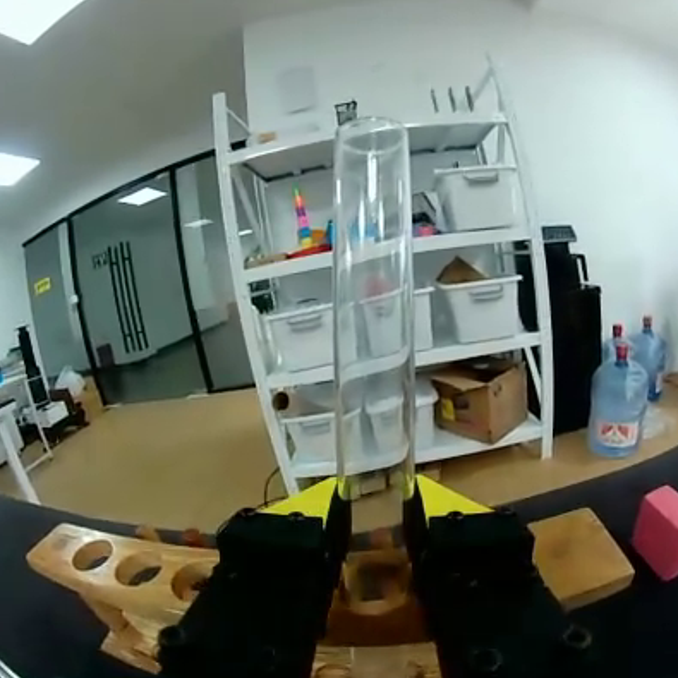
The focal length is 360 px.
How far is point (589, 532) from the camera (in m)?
0.091
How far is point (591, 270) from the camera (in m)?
1.787
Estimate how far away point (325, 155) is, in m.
1.410
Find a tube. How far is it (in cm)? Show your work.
Location: (373, 292)
Edges: (333, 307), (411, 307)
Size in pixels = 411 − 333 = 78 px
True size ≈ 2.2 cm
Depth = focal length × true size ÷ size in pixels = 360 × 2.2 ÷ 78 = 10.2 cm
